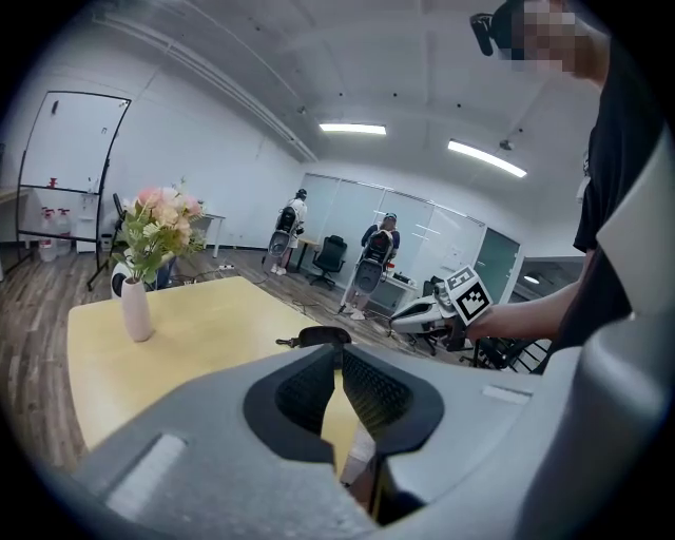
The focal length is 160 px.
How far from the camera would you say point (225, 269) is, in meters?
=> Its depth is about 2.255 m.
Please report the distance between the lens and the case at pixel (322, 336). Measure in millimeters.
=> Around 455 mm.
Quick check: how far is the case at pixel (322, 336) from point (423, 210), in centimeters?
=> Straight line: 350.8 cm.
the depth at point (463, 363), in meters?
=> 1.925 m.
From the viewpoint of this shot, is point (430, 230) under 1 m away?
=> No
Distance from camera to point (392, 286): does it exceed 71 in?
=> Yes
